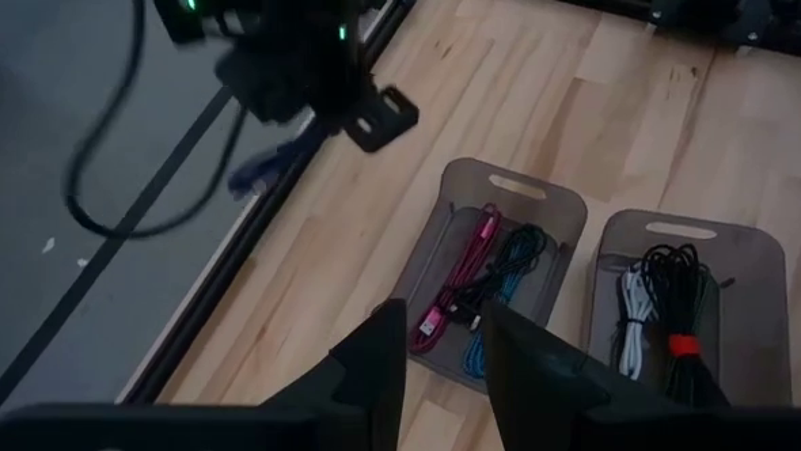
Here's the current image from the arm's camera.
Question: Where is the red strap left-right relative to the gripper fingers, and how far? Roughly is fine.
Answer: Right: 229 millimeters.

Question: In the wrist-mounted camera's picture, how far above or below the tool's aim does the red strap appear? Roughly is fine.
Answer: Down: 152 millimeters.

